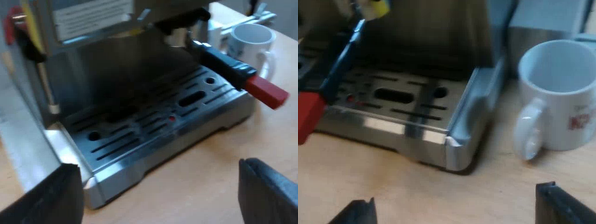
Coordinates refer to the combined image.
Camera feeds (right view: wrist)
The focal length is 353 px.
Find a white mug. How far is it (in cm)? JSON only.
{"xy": [562, 94], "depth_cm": 33.9}
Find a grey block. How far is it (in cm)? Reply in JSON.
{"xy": [548, 21], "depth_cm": 42.8}
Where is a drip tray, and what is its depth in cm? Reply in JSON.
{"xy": [400, 100], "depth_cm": 43.6}
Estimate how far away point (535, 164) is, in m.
0.41
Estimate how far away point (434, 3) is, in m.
0.40
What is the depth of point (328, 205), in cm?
42.2
